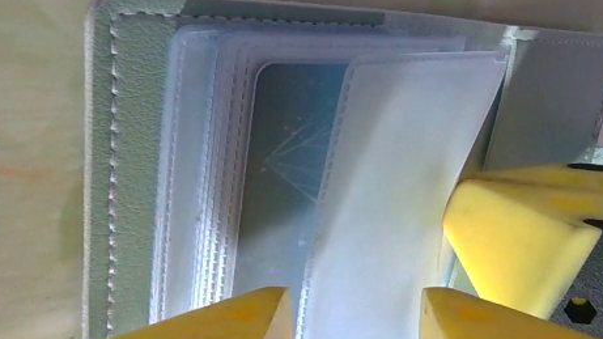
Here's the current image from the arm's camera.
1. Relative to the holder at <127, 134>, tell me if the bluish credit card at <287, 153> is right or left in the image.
right
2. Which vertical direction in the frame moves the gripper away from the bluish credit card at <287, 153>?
down
